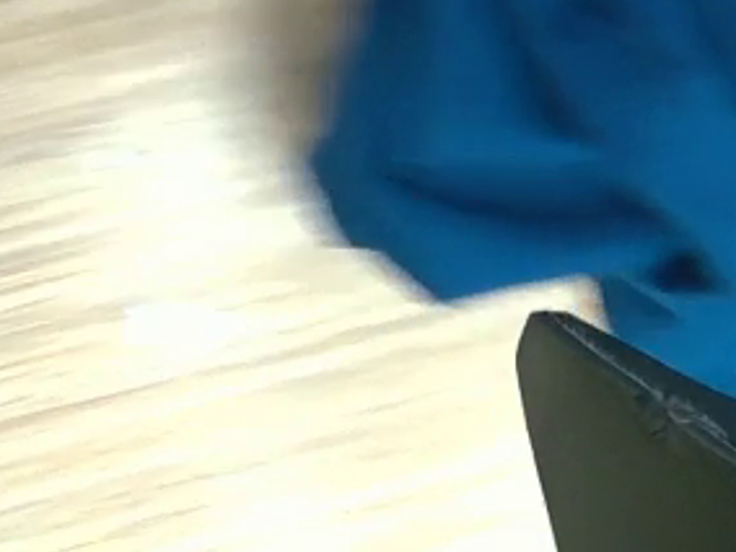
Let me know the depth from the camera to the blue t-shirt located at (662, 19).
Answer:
The depth is 25.9 cm.
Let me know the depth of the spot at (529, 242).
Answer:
The depth is 25.8 cm.
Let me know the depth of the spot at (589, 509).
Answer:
The depth is 12.8 cm.
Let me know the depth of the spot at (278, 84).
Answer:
The depth is 26.3 cm.
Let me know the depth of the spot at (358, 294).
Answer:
The depth is 29.5 cm.
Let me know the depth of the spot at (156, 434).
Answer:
The depth is 29.5 cm.
